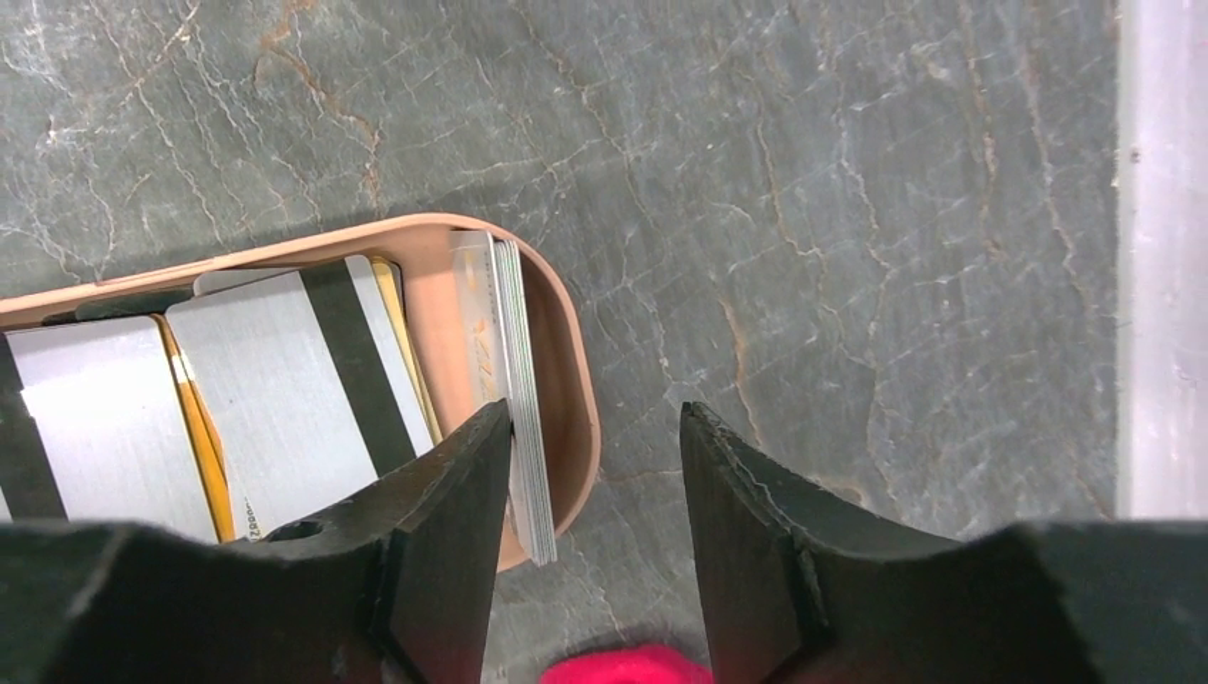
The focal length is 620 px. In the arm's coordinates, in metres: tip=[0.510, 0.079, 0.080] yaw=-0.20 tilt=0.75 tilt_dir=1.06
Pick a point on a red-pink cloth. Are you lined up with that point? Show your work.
Red-pink cloth: pixel (643, 656)
Spot straight below the gripper: (553, 370)
Gap right in the picture ≈ 0.034 m
Gap up in the picture ≈ -0.112 m
Picture right, in the arm's axes = (cos(yaw), sin(yaw)) = (cos(-0.20), sin(-0.20)) = (0.980, -0.199)
Picture up, in the arm's axes = (-sin(yaw), cos(yaw)) = (0.199, 0.980)
Move = gap right × picture right + gap up × picture up = 0.034 × (0.980, -0.199) + (-0.112) × (0.199, 0.980) = (0.011, -0.117) m
New position = tip + move = (0.510, 0.079) + (0.011, -0.117) = (0.521, -0.038) m
Length of the move = √(0.011² + (-0.117)²) = 0.118 m
Lined up (within 0.02 m)? 0.118 ≥ 0.02, so no
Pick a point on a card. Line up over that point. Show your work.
Card: pixel (99, 463)
Spot straight below the gripper: (553, 370)
Gap right in the picture ≈ -0.129 m
Gap up in the picture ≈ -0.021 m
Picture right, in the arm's axes = (cos(yaw), sin(yaw)) = (cos(-0.20), sin(-0.20)) = (0.980, -0.199)
Picture up, in the arm's axes = (-sin(yaw), cos(yaw)) = (0.199, 0.980)
Move = gap right × picture right + gap up × picture up = -0.129 × (0.980, -0.199) + (-0.021) × (0.199, 0.980) = (-0.131, 0.005) m
New position = tip + move = (0.510, 0.079) + (-0.131, 0.005) = (0.379, 0.084) m
Length of the move = √((-0.131)² + 0.005²) = 0.131 m
Lined up already (within 0.02 m)? 0.131 ≥ 0.02, so no
